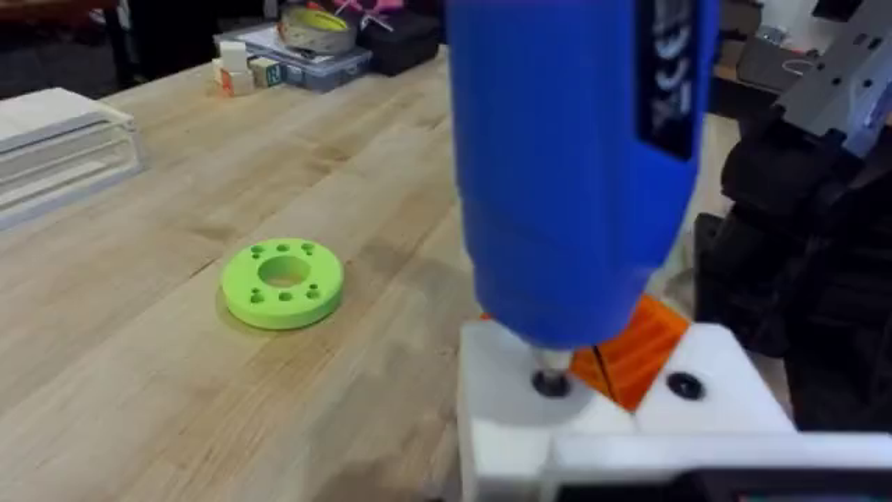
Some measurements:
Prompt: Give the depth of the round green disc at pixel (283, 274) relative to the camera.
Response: Approx. 39.8 centimetres.

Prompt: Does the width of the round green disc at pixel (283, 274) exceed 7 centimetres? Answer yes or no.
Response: Yes.

